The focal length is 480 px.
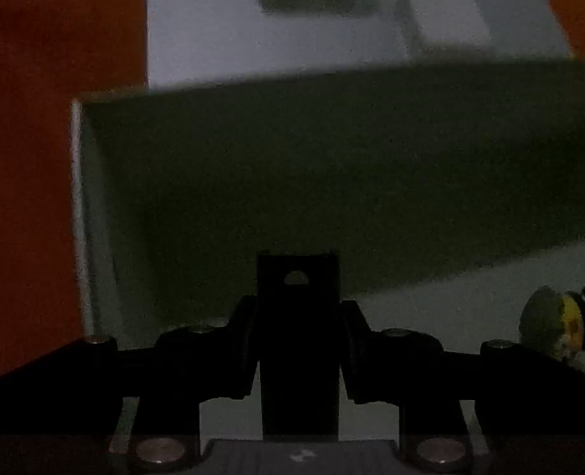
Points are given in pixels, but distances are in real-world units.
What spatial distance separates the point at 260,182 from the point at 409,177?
3.98 inches

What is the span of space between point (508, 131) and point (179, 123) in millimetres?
200

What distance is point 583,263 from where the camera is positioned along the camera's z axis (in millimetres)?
298

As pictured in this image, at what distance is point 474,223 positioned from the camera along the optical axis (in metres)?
0.308

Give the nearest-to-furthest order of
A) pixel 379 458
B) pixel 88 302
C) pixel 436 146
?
pixel 379 458, pixel 88 302, pixel 436 146

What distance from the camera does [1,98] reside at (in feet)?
0.992

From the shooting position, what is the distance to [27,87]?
308mm

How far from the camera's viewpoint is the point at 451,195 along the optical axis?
1.021 feet

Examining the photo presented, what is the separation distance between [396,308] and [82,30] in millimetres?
313

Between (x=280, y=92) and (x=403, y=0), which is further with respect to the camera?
(x=403, y=0)

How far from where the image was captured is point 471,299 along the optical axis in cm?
29.4

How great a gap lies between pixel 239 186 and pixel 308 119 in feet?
0.240

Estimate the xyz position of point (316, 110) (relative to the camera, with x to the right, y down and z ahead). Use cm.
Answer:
(1.1, -5.8, 21.4)

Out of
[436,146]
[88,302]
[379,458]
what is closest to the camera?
[379,458]

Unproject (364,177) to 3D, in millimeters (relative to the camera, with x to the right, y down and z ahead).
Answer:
(46, -38, 300)

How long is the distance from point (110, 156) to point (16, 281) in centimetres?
13.0

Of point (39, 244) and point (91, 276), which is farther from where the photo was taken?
point (39, 244)

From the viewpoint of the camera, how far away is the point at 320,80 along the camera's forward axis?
0.628ft

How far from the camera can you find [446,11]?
0.990 ft

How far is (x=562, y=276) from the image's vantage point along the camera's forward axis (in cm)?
29.8

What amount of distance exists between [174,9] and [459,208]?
0.245 meters

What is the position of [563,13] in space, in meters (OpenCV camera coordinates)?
(0.280, -0.225, 0.392)
